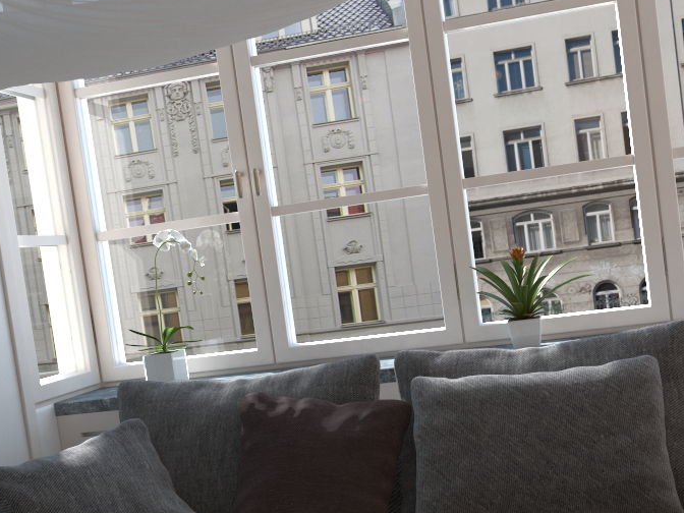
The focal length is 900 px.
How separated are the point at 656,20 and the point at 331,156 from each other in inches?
2310

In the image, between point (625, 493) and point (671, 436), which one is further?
point (671, 436)

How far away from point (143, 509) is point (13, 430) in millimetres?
738

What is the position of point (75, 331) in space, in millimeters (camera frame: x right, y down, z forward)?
(-6090, 1728, 20939)

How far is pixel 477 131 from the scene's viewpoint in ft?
193

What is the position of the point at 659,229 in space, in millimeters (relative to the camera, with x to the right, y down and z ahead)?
(1035, -89, 2897)

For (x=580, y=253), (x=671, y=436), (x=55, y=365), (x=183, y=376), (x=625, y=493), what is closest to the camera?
(x=625, y=493)

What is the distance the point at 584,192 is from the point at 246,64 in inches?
2171

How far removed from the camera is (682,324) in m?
2.37

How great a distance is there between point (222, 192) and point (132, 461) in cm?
6152

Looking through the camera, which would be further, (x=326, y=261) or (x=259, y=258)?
(x=326, y=261)

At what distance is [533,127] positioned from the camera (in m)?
57.3

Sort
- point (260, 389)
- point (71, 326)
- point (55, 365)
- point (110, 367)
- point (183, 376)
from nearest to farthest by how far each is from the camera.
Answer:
point (260, 389), point (183, 376), point (110, 367), point (71, 326), point (55, 365)

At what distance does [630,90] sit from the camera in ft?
9.55

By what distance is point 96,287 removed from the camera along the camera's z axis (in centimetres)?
340

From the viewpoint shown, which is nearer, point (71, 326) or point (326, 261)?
point (71, 326)

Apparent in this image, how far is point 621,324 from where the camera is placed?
2935 mm

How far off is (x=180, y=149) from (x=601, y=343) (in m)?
63.0

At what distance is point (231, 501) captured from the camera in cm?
248

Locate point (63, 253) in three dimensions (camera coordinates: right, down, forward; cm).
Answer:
(-635, -4, 2101)

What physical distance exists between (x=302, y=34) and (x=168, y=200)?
14.8m

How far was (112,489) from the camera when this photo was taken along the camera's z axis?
7.75ft

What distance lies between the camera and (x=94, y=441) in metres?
2.51
